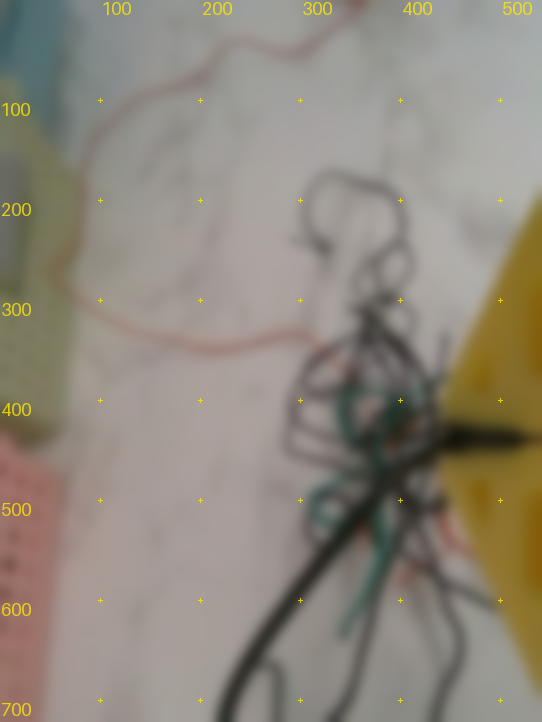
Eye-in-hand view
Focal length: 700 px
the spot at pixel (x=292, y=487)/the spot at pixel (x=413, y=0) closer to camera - the spot at pixel (x=292, y=487)
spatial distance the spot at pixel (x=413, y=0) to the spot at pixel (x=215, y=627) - 38 centimetres
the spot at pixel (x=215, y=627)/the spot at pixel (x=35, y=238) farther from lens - the spot at pixel (x=35, y=238)
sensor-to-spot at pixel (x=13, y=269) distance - 38 centimetres
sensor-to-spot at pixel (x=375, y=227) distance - 39 centimetres
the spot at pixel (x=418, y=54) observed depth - 43 centimetres
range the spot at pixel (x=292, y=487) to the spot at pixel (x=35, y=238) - 21 centimetres
